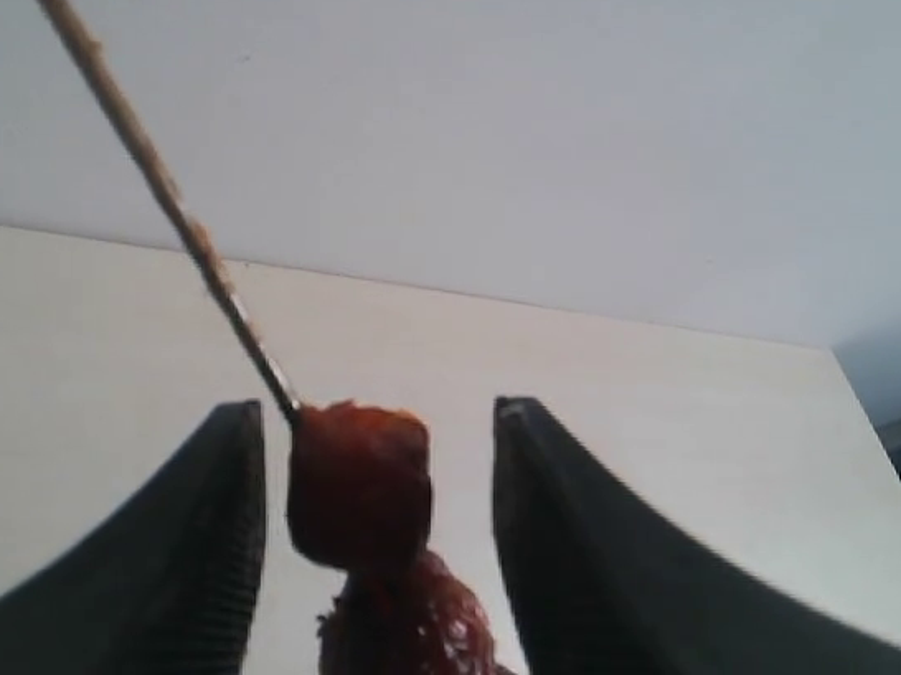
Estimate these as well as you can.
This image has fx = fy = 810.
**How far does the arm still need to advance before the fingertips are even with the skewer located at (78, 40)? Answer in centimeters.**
17 cm

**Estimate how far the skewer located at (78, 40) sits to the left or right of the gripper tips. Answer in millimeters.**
95 mm to the left

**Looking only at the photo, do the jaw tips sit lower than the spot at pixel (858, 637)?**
no

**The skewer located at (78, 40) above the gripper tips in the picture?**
yes

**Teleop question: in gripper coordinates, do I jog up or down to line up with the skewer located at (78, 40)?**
up

